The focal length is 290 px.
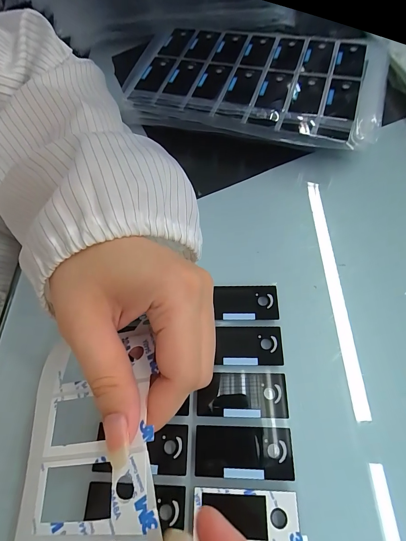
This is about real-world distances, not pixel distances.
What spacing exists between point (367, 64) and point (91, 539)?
42.7cm

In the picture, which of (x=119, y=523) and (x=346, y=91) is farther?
(x=346, y=91)

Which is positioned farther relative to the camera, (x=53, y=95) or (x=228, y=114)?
(x=228, y=114)

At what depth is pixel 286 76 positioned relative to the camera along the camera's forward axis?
0.293 m

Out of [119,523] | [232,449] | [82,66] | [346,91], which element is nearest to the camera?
[119,523]

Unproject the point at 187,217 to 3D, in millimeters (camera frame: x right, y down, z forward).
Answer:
(-10, -32, 174)

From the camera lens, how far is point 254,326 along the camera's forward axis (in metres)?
0.216

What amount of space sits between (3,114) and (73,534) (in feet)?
0.831

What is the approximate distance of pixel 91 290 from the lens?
0.431ft

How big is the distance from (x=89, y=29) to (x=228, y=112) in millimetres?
260

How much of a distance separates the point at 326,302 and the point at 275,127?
0.507 m

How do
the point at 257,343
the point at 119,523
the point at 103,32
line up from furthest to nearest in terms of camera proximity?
the point at 103,32 → the point at 257,343 → the point at 119,523

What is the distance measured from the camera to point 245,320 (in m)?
0.217

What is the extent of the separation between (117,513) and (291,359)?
2.197 feet

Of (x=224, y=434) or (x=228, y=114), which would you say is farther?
(x=228, y=114)

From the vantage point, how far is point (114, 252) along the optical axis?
13.8 cm

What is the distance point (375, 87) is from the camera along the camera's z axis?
0.950 feet

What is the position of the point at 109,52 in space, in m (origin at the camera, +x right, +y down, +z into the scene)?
(-0.129, -0.302, 0.399)

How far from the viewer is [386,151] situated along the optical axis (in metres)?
0.280

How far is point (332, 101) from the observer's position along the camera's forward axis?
0.278 m

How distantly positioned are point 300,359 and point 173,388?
68.2 centimetres

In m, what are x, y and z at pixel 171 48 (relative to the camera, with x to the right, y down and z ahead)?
(-0.034, -0.240, 0.312)

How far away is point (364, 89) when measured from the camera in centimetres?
28.2
